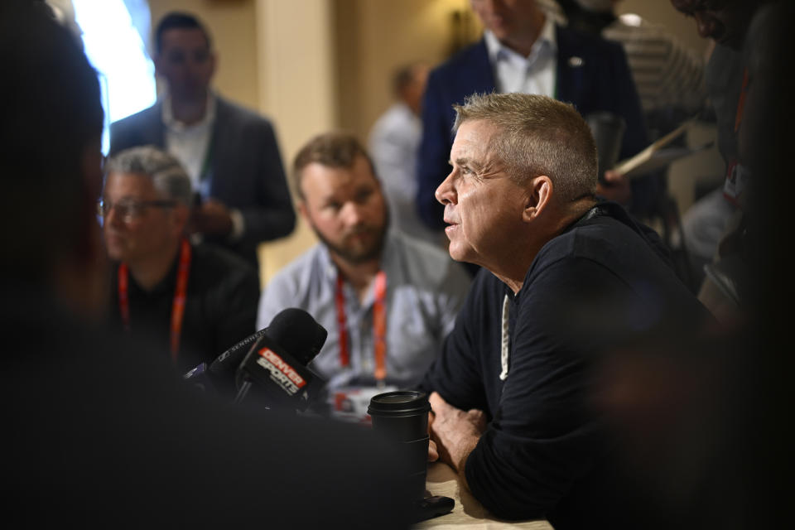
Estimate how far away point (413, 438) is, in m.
1.37
